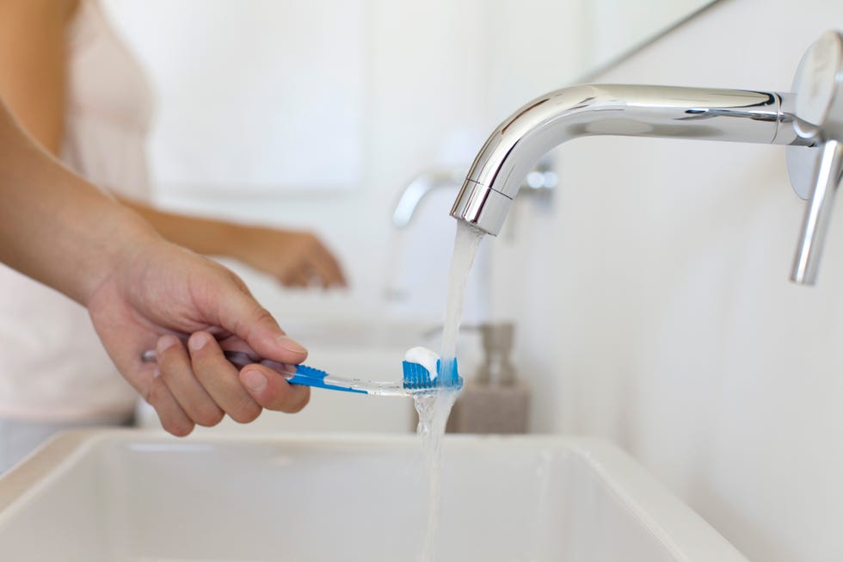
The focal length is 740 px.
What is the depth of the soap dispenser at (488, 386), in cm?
68.7
